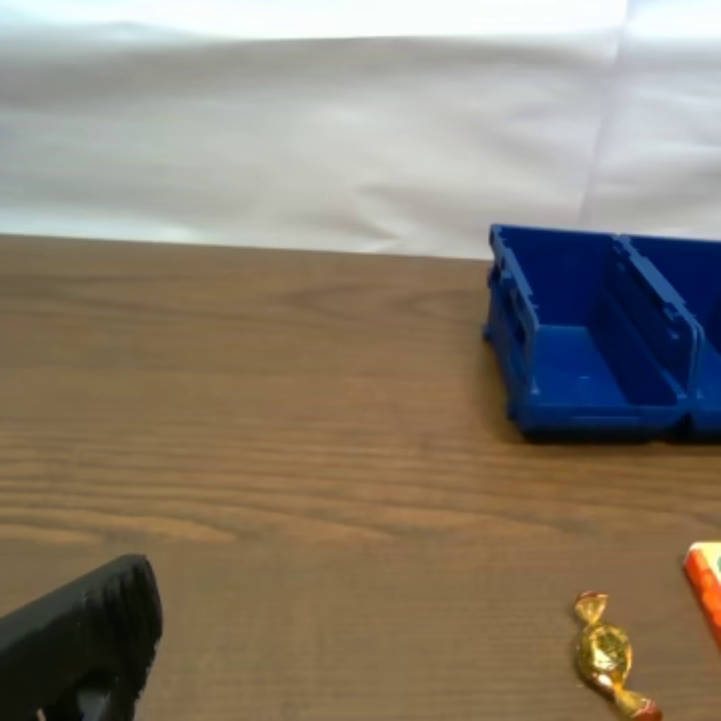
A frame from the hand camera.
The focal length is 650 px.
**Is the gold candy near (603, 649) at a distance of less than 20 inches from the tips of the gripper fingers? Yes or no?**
yes

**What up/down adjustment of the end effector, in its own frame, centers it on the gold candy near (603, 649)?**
down by 6.1 inches

